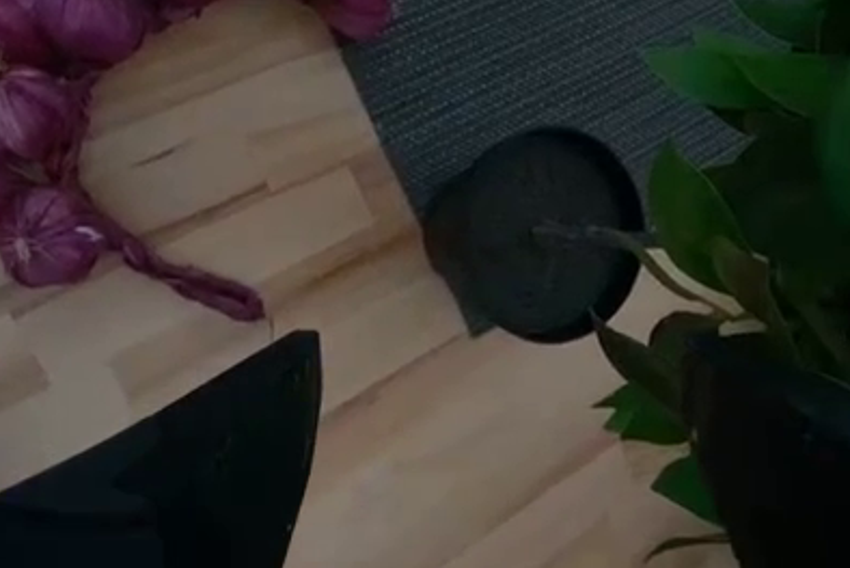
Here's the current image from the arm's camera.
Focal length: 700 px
depth at the plant pot at pixel (x=536, y=236) ... 16 inches
lateral correction for the plant pot at pixel (x=536, y=236) ... right
